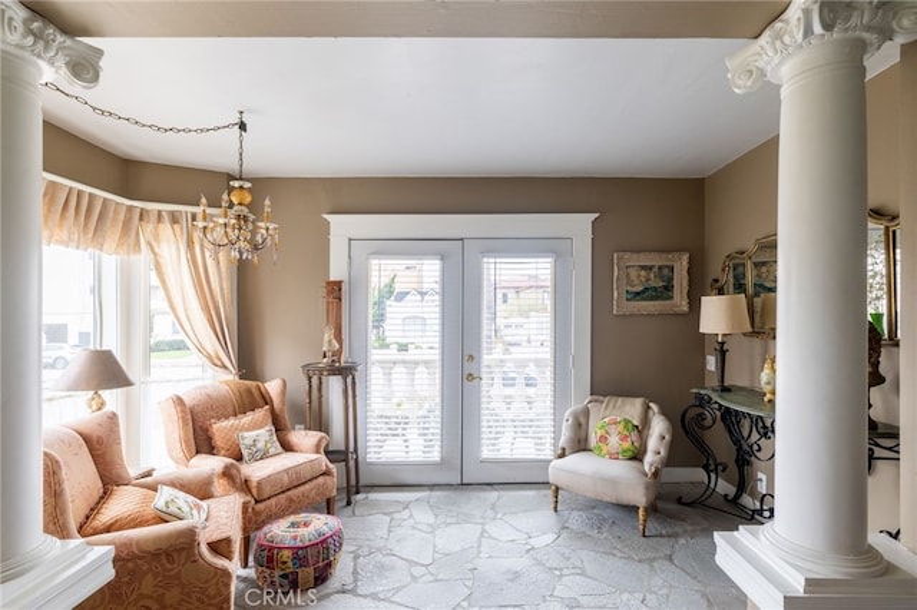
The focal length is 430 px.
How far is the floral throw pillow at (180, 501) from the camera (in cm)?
205.2
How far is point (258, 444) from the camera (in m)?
3.000
